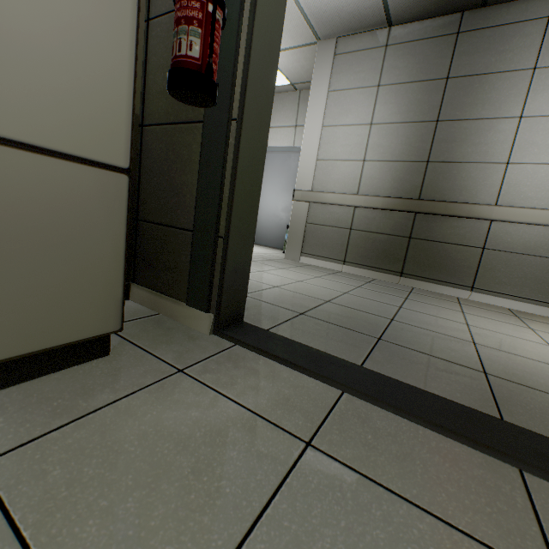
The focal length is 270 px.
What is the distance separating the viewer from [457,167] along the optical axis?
3.37m

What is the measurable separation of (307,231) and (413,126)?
197 centimetres

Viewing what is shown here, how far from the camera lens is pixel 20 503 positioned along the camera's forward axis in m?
0.49

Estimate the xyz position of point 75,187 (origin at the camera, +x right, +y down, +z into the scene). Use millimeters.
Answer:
(-543, -238, 750)

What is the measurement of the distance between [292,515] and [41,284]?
82 centimetres

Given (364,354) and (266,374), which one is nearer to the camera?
(266,374)

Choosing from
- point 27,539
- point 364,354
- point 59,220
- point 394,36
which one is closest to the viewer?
point 27,539

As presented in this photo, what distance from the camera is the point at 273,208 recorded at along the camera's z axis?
6.17 meters

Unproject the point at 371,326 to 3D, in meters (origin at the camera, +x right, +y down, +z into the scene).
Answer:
(0.63, 0.34, 1.79)

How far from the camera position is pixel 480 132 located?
3.23 metres

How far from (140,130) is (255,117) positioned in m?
0.69

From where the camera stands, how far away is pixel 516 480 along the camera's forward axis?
0.71 m

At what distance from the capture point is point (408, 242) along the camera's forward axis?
3713 millimetres

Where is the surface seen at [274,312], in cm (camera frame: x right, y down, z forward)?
(0, 25, 176)

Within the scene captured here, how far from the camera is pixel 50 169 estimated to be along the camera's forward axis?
27.4 inches

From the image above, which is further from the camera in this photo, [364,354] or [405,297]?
[405,297]

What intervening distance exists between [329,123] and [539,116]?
241cm

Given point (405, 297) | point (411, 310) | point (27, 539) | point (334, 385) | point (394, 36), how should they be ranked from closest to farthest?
point (27, 539) → point (334, 385) → point (411, 310) → point (405, 297) → point (394, 36)

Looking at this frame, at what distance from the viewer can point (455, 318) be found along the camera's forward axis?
2.33m

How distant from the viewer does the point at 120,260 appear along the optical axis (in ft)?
2.96

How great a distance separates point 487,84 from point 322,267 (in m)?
2.92

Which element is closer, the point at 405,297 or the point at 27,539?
the point at 27,539

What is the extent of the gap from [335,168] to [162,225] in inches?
133
